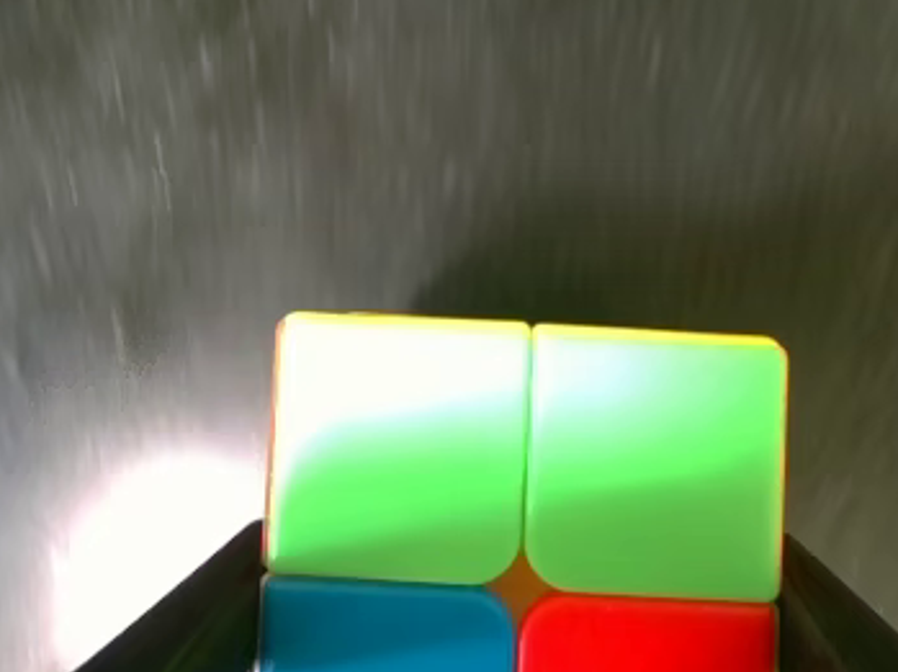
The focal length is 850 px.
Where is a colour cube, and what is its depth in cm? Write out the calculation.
Position in the image: (526, 493)
Endpoints: (265, 525), (779, 544)
Apparent size = sqrt((779 - 265)**2 + (544 - 525)**2) = 514 px
Real size ~ 5.2 cm
Distance = focal length * real size / apparent size = 850 * 5.2 / 514 = 8.6 cm
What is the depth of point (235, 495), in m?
0.139
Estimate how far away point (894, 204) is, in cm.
14.1
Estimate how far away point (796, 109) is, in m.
0.142
